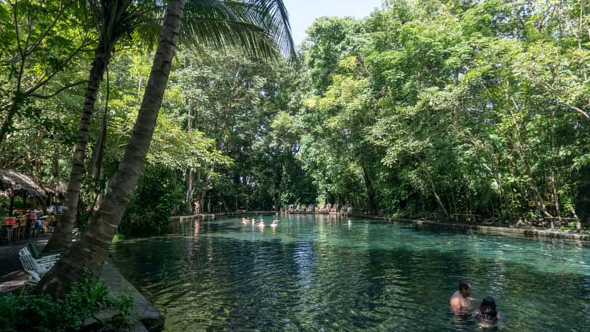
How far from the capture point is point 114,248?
14.3m

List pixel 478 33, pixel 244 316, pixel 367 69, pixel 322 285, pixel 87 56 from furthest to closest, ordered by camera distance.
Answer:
pixel 367 69
pixel 478 33
pixel 87 56
pixel 322 285
pixel 244 316

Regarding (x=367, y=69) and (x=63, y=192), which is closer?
(x=63, y=192)

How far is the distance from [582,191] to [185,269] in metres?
19.2

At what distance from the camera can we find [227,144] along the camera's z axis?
4309 centimetres

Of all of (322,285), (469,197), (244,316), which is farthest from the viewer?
(469,197)

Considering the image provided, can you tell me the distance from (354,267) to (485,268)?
11.7 ft

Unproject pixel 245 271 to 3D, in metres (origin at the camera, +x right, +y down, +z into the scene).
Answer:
(-1.34, 2.88, 10.52)

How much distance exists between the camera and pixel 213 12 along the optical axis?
8.06 meters

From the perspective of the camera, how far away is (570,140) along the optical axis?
688 inches

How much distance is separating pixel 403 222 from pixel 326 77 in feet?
47.7

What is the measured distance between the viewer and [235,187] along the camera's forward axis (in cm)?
4591

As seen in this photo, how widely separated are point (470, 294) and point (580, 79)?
12.6 metres

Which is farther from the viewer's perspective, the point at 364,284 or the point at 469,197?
the point at 469,197

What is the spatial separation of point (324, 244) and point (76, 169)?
36.6 ft

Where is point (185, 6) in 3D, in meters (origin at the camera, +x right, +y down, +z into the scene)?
(-2.27, -3.30, 7.94)

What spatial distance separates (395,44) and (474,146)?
27.5ft

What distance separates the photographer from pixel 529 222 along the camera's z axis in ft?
65.1

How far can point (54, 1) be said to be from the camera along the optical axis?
898cm

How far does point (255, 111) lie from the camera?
40.6 m

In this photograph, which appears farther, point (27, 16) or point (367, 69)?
point (367, 69)

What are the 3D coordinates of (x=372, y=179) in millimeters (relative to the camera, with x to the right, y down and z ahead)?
(7084, 1192, 35062)

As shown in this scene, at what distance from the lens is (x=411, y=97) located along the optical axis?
22.2 m
